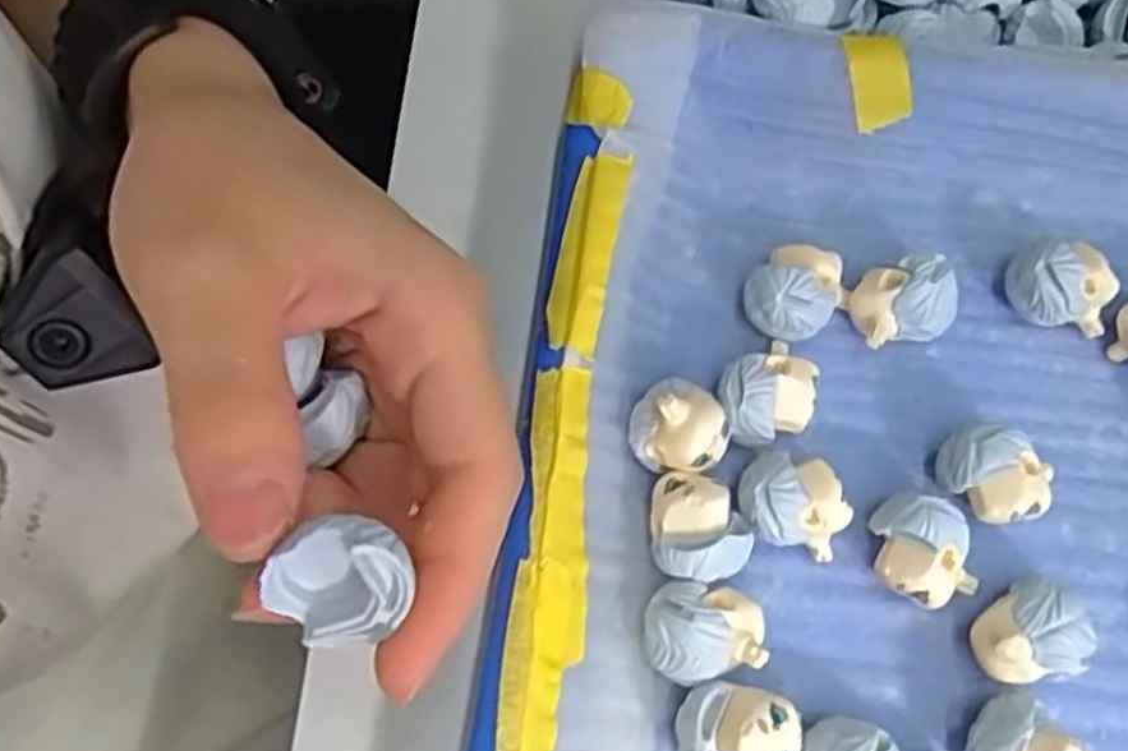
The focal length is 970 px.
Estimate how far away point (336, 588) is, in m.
0.15
